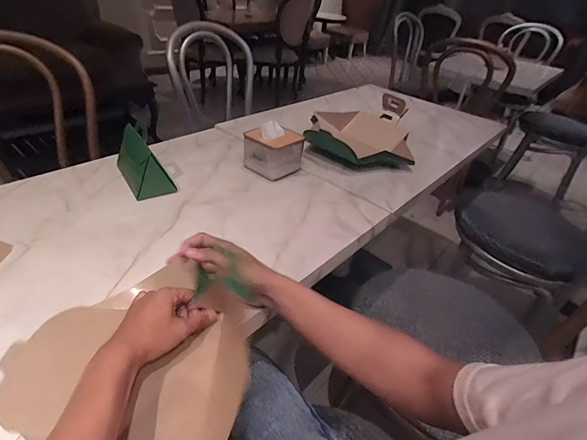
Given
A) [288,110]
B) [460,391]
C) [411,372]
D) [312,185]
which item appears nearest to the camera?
[460,391]

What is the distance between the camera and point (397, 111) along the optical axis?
1.026 metres

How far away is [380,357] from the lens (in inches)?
16.61

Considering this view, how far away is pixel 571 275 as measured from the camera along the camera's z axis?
105.4 cm

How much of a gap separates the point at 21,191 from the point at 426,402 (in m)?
0.796

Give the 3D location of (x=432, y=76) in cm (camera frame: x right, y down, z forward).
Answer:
(68.7, -71.1, 178.5)

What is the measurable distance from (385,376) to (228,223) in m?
0.370

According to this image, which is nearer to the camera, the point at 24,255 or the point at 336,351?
the point at 336,351

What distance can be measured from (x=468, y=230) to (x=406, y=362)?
2.938 feet

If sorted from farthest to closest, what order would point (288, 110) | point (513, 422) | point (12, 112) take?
point (12, 112) > point (288, 110) > point (513, 422)

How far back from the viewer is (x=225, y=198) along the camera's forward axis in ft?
2.344

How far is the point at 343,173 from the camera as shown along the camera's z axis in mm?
853

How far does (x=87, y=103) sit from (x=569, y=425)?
1.214 m

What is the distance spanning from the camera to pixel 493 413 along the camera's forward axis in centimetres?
30.5

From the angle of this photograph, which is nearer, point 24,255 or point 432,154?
point 24,255

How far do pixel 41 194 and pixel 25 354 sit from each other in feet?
1.299

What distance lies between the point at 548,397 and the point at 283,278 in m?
0.291

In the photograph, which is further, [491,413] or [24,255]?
[24,255]

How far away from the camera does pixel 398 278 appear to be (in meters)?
0.903

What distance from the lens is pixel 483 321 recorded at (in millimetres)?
822

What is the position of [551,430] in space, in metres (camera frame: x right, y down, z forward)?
(0.180, 0.148, 0.243)

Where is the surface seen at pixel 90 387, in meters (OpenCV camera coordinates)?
(-0.188, 0.156, 0.302)

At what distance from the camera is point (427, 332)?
0.793 m
